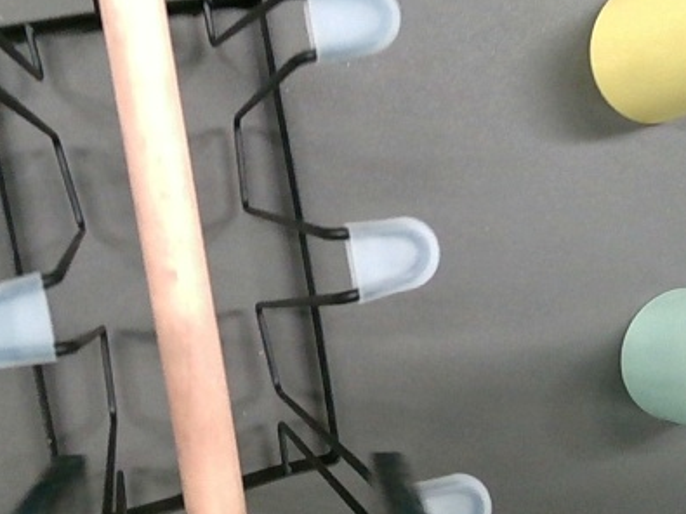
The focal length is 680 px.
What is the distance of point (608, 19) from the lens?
364 mm

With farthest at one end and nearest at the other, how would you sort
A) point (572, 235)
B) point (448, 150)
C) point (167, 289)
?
1. point (572, 235)
2. point (448, 150)
3. point (167, 289)

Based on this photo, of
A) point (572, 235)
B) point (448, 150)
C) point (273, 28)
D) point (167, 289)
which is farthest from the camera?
point (572, 235)

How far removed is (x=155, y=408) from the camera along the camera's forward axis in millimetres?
316

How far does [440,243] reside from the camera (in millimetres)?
356

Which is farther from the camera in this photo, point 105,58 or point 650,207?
point 650,207

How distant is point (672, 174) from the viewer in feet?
1.30

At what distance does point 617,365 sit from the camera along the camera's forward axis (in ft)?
1.29

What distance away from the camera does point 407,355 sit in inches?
13.92

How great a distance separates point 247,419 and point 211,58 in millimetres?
176

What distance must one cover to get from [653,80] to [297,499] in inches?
10.81

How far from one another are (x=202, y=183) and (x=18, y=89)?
0.306 feet

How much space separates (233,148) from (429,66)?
0.11 m

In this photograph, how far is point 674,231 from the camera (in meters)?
0.40

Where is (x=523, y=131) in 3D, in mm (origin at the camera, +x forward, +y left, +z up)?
(367, -94, 67)

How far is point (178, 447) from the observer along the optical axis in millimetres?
148

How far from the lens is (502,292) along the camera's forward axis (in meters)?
0.37

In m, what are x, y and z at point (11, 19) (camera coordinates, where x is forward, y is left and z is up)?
(0.288, 0.149, 0.107)

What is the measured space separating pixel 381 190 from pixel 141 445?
0.17 m

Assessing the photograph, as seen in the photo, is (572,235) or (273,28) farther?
(572,235)

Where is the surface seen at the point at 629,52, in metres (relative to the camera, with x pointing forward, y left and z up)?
(0.352, -0.142, 0.102)

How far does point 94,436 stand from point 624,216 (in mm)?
303

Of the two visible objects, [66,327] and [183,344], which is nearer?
[183,344]
